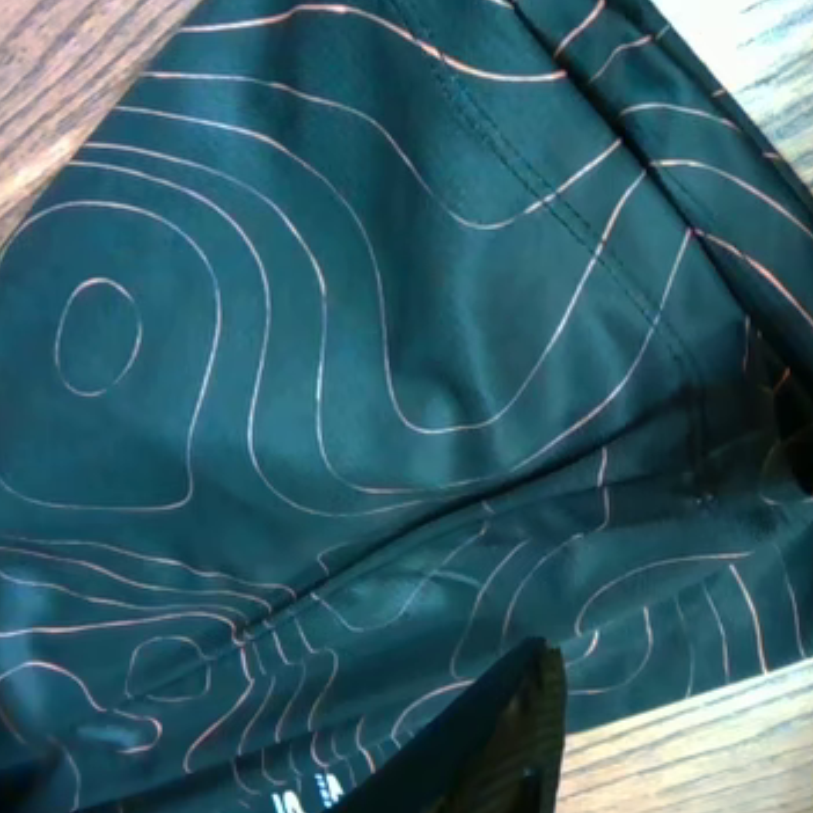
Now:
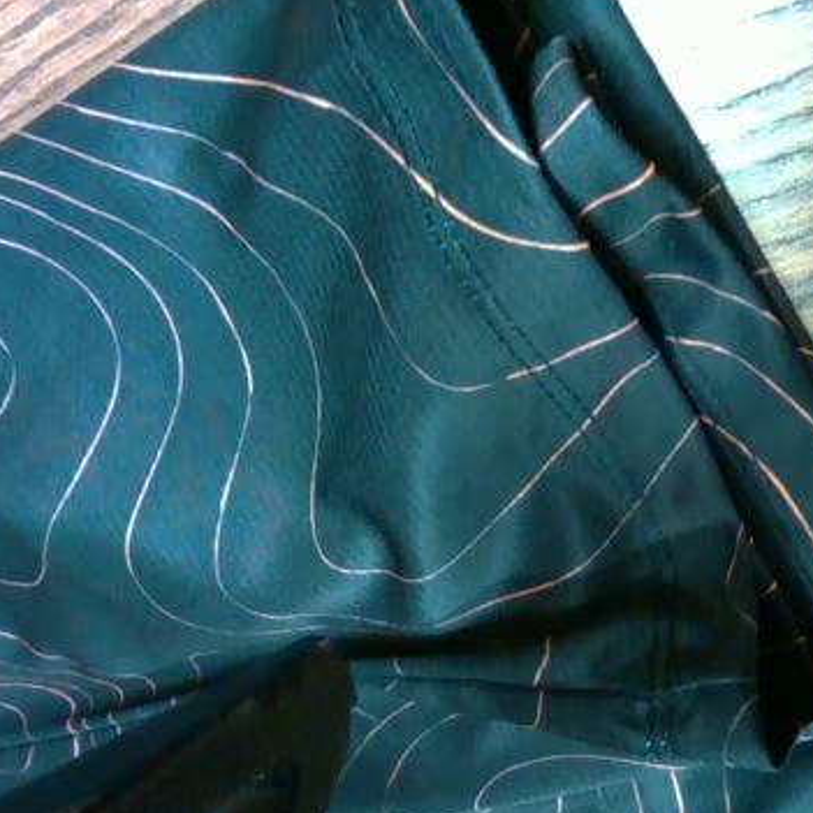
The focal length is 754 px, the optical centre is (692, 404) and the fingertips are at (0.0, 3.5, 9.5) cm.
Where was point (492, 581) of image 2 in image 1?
[552, 418]
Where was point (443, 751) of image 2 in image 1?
[542, 595]
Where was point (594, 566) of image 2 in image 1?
[631, 383]
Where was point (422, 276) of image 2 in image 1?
[443, 130]
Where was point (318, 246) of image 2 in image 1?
[357, 143]
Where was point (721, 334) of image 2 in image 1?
[692, 148]
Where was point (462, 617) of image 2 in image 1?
[533, 458]
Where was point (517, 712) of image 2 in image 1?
[591, 518]
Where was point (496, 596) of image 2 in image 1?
[558, 432]
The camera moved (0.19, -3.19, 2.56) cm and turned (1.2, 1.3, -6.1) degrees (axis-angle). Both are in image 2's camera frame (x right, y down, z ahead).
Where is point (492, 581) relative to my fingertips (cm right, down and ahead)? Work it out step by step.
Same point in image 1: (552, 418)
Lens distortion: small
Without the rotation = (552, 418) rotated by (-1.2, -1.3, 6.1) degrees = (533, 418)
Disparity in y = 418 - 581 = -163 px
Pixels from centre = 418 - 404 = 14 px
Depth = (focal length × move down - pixels from centre × move ahead) / disparity = (754 × (-3.19) - 14 × 2.56) / (-163) = (-2405.26 - 35.84) / (-163) = -2441.1 / (-163) = 15.0 cm
Right of the camera = (x - centre x) × depth / focal length = (492 - 692) × 15.0 / 754 = -4.0 cm
Down from the camera = (y - centre y) × depth / focal length = (581 - 404) × 15.0 / 754 = 3.5 cm
From the fingertips = (right, down, depth) - fingertips = (-4.0, 3.5, 15.0) - (0.0, 3.5, 9.5) = (-4.0, 0.0, 5.5) cm
Would the fingertips close on that exact spot? no
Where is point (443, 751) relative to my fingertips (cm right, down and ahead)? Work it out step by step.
Same point in image 1: (542, 595)
Lens distortion: small
Without the rotation = (542, 595) rotated by (-1.2, -1.3, 6.1) degrees = (503, 595)
Disparity in y = 595 - 751 = -156 px
Pixels from centre = 595 - 404 = 191 px
Depth = (focal length × move down - pixels from centre × move ahead) / disparity = (754 × (-3.19) - 191 × 2.56) / (-156) = (-2405.26 - 488.96) / (-156) = -2894.22 / (-156) = 18.6 cm
Right of the camera = (x - centre x) × depth / focal length = (443 - 692) × 18.6 / 754 = -6.1 cm
Down from the camera = (y - centre y) × depth / focal length = (751 - 404) × 18.6 / 754 = 8.6 cm
From the fingertips = (right, down, depth) - fingertips = (-6.1, 8.6, 18.6) - (0.0, 3.5, 9.5) = (-6.1, 5.1, 9.1) cm
Would the fingertips close on that exact spot? no
